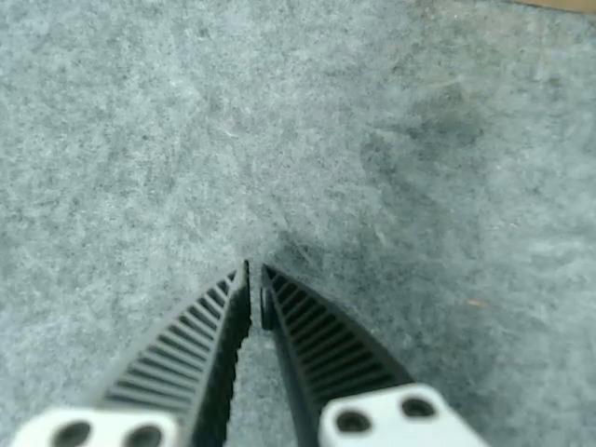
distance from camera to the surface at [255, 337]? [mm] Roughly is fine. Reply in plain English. Close to 140 millimeters.
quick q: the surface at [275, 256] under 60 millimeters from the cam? no
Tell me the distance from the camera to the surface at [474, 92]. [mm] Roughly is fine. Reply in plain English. 165 millimeters or so.
